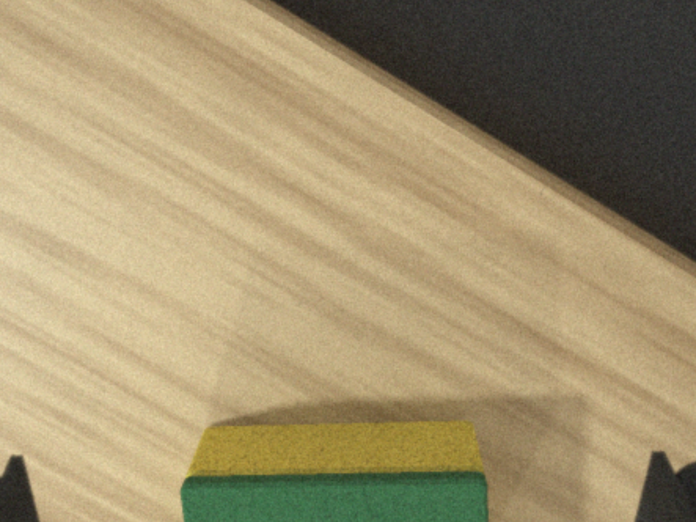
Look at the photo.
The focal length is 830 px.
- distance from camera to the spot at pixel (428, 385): 26.6cm.
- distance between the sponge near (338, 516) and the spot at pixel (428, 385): 5.1cm.
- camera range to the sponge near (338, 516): 23.9cm.
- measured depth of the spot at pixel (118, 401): 27.1cm.
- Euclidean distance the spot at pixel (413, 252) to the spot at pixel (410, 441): 5.7cm.
